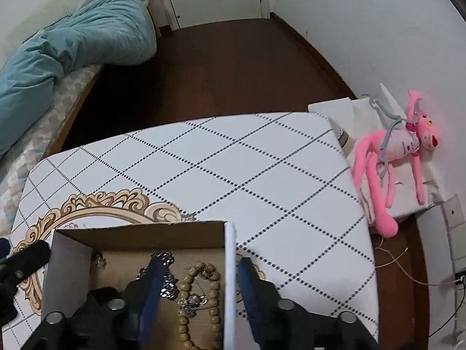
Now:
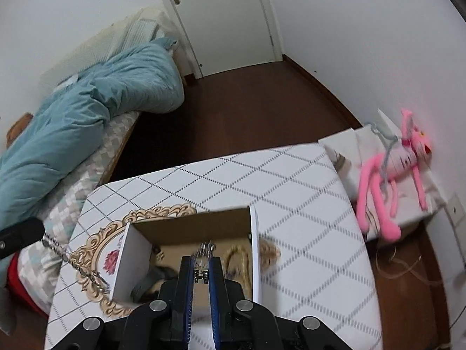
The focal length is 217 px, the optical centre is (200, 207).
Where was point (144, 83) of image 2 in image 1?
[108, 32]
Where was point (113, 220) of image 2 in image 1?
[51, 208]
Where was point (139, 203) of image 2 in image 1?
[80, 185]
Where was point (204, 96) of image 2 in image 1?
[179, 48]
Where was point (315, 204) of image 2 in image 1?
[316, 203]
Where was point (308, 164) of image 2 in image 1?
[308, 141]
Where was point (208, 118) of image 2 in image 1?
[182, 71]
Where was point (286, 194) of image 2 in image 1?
[278, 185]
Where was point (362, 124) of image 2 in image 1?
[356, 94]
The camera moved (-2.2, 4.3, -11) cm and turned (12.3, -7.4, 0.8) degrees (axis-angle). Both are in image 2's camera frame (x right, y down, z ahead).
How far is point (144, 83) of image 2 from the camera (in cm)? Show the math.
Match in image 1: (108, 32)
Lens distortion: too large to triangulate
Estimated depth ≈ 83.1 cm
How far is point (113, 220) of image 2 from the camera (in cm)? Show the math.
Match in image 1: (51, 208)
Lens distortion: too large to triangulate
Estimated depth ≈ 42.5 cm
